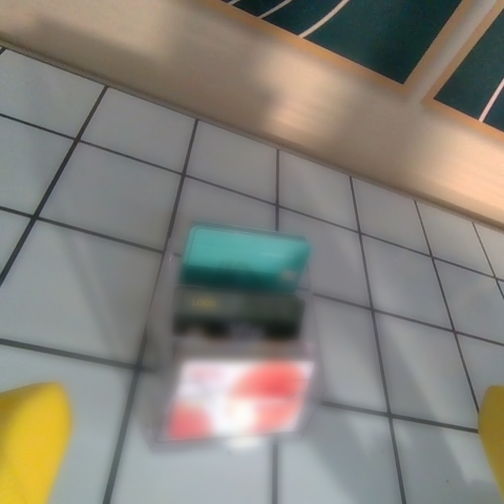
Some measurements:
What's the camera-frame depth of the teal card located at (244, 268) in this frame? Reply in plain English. 29 cm, roughly.
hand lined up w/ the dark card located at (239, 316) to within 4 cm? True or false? False
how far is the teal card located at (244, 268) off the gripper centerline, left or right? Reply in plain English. Close to 2 cm to the left.
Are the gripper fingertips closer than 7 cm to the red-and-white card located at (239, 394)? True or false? False
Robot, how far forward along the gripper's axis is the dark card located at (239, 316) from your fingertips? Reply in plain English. Close to 16 cm.
